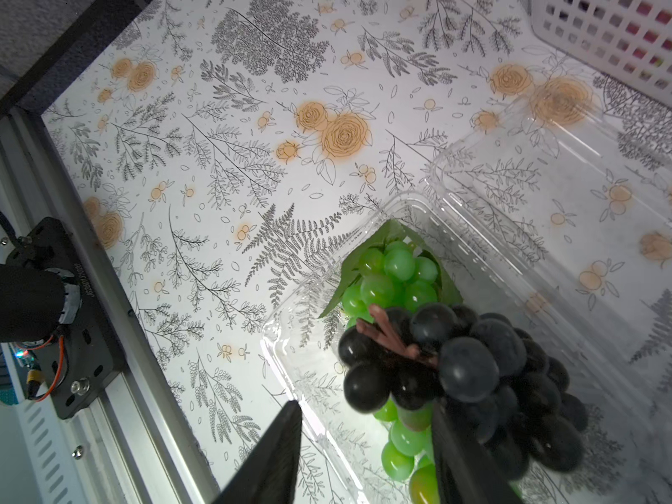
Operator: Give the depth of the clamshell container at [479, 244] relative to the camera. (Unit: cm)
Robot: 19.7 cm
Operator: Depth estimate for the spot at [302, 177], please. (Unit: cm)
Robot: 25.8 cm
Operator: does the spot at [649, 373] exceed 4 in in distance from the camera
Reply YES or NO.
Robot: YES
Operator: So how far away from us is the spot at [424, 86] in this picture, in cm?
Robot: 24.0 cm
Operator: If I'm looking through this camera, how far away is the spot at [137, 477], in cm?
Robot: 24.2 cm
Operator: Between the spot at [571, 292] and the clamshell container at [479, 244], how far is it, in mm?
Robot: 64 mm
